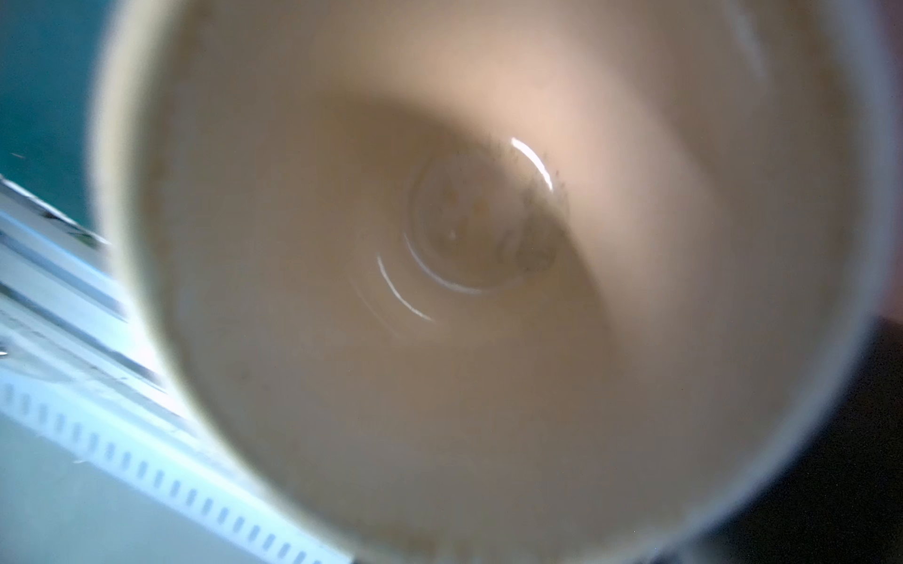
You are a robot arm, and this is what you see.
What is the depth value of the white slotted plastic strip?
18.9 centimeters
